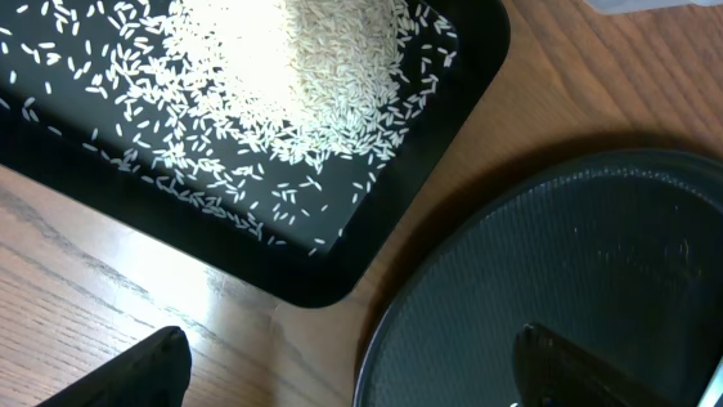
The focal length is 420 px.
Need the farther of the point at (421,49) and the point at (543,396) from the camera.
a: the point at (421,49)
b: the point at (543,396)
a
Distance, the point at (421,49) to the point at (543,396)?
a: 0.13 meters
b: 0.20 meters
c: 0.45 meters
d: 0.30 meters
b
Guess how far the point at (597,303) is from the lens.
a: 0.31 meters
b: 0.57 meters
a
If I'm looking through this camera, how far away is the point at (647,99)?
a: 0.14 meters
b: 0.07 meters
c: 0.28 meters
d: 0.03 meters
c
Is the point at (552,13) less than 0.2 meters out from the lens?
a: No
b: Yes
a
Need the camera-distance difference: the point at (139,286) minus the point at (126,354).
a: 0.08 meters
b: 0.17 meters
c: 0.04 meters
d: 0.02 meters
b
